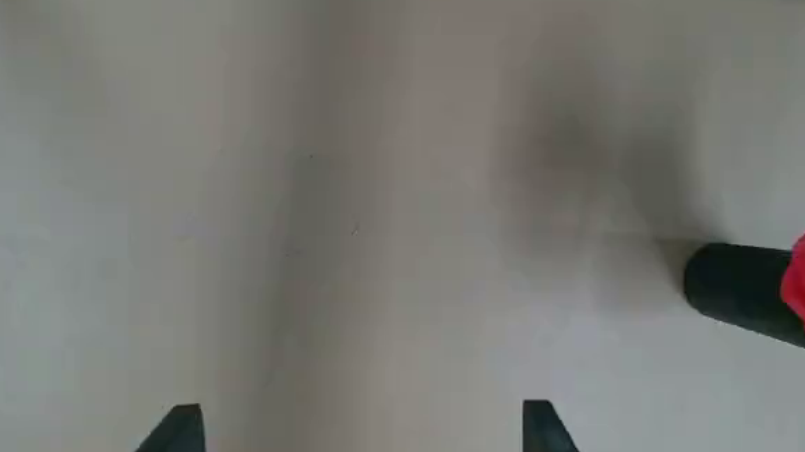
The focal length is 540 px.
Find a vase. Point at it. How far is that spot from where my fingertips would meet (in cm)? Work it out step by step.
Where the fingertips would meet: at (368, 405), depth: about 15.6 cm
Vase: at (733, 282), depth: about 57.5 cm
Forward = object depth - fingertip depth = 57.5 - 15.6 = 41.9 cm
Right of the fingertips: about 36.8 cm
Down from the fingertips: about 1.7 cm
Total distance = sqrt(forward^2 + right^2 + down^2) = sqrt(41.9^2 + 36.8^2 + 1.7^2) = 55.8 cm
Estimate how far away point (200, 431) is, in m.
0.14
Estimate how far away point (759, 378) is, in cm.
68.4
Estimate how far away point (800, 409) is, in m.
0.69
